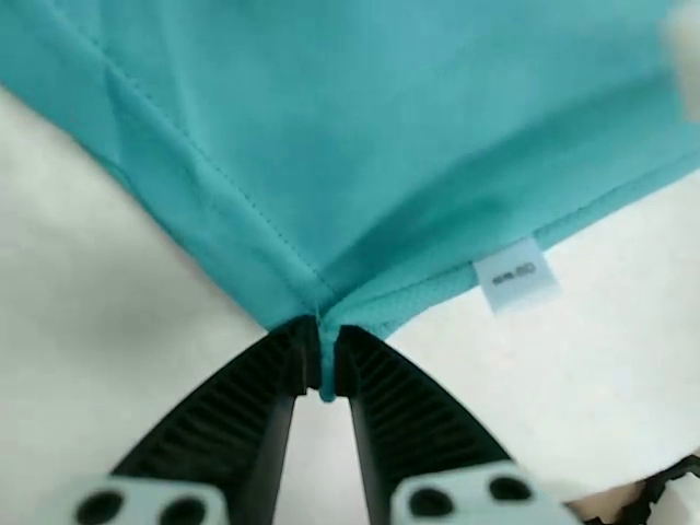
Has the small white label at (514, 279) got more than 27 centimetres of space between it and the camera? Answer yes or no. No
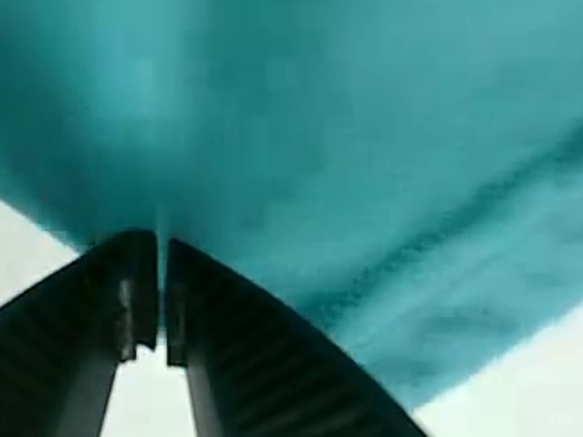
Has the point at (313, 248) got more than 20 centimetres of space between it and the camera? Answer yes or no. No
